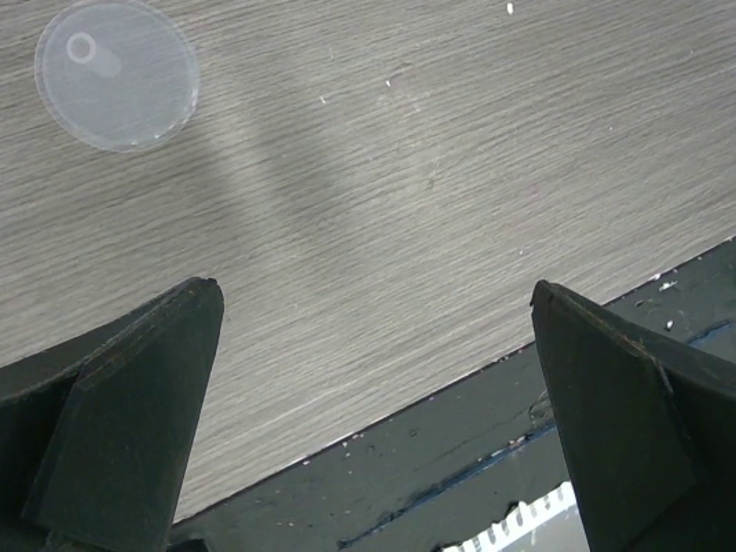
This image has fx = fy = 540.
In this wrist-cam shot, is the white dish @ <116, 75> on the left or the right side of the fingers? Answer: left
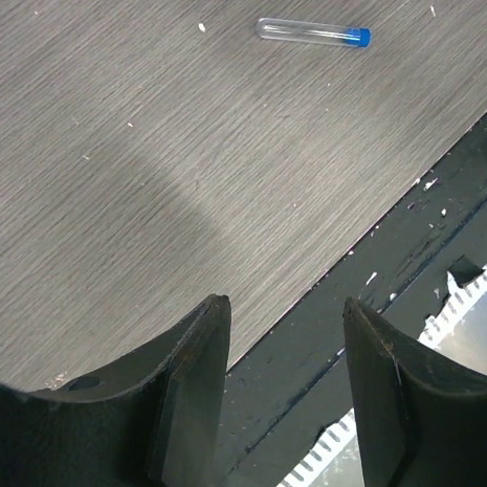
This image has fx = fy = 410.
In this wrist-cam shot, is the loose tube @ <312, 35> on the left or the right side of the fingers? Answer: right
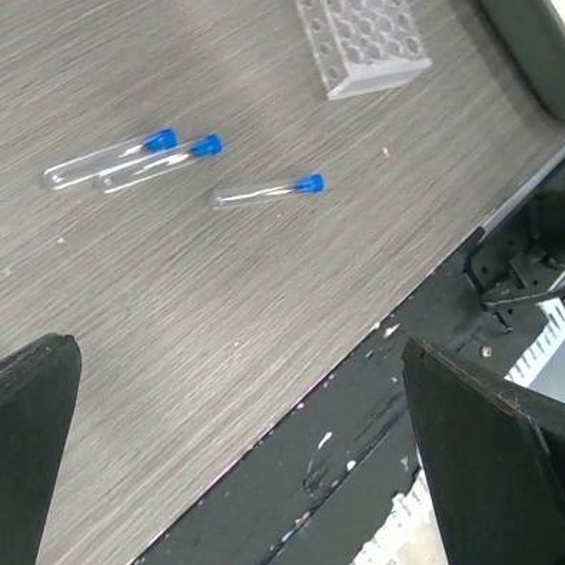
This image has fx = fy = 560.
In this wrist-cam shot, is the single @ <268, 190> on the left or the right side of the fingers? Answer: right
